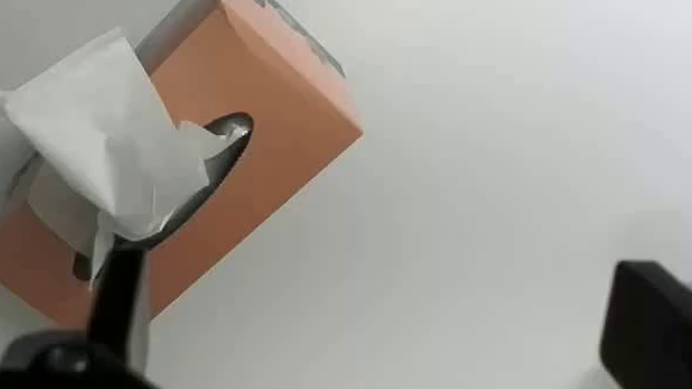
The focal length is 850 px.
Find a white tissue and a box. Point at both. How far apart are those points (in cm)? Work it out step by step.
White tissue: at (120, 175), depth ≈ 44.1 cm
Box: at (234, 59), depth ≈ 48.1 cm
Difference in the image plane ≈ 8.9 cm
Depth difference = 48.1 − 44.1 = 4.0 cm
Total distance = √(difference in the image plane² + depth difference²) = √(8.9² + 4.0²) = 9.8 cm
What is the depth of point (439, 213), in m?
0.668
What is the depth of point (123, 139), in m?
0.436
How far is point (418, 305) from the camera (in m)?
0.708
